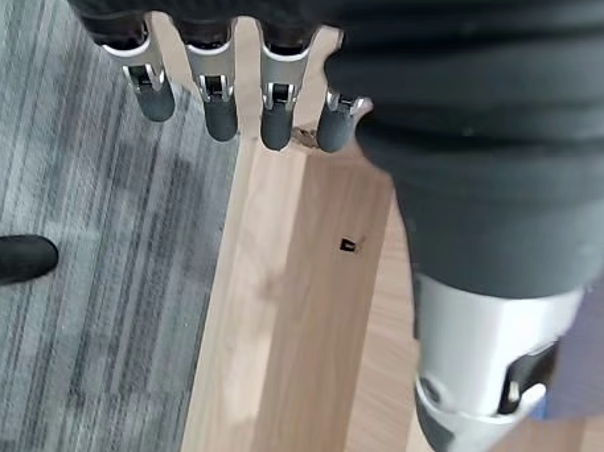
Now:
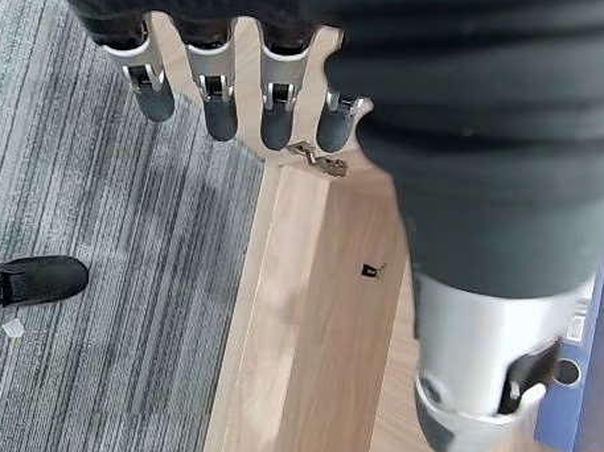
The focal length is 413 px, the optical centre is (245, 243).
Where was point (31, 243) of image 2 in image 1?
out of view
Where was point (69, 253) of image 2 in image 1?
[37, 231]
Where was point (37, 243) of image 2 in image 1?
[2, 222]
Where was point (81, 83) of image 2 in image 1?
[40, 49]
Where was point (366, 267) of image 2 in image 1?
[345, 242]
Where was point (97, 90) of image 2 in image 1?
[58, 56]
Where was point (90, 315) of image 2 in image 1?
[62, 295]
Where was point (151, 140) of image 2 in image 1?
[119, 111]
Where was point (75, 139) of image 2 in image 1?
[37, 110]
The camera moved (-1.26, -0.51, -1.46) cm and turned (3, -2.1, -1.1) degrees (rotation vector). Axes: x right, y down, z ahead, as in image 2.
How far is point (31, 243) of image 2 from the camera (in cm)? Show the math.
Match in image 1: out of view, so can't triangulate
Depth by eye ≈ 58.8 cm
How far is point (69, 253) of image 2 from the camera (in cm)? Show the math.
Match in image 1: (37, 231)
Lens distortion: small
With the camera's turn undone = (37, 231) rotated by (-3, 2.1, 1.1) degrees = (56, 249)
Parallax in x = 56 − 69 = -13 px
Pixels from centre = 56 − 245 = -189 px
Depth = (focal length × move right − pixels from centre × move ahead) / parallax = (413 × (-1.26) − (-189) × (-1.46)) / (-13) = (-520.38 − 275.94) / (-13) = -796.32 / (-13) = 61.3 cm
